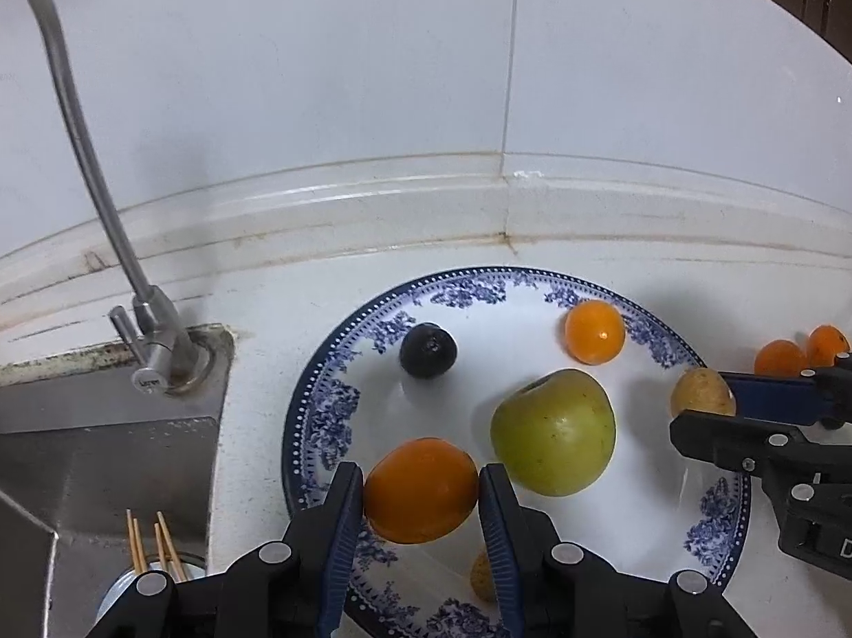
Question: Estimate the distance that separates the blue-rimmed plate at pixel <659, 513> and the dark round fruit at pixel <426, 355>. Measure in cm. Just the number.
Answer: 12.9

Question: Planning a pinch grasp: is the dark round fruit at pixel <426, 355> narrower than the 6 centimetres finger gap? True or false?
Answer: True.

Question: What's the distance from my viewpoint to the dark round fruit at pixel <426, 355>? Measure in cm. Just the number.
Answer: 19.5

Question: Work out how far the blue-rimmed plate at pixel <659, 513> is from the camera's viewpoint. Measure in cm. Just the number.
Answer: 15.5

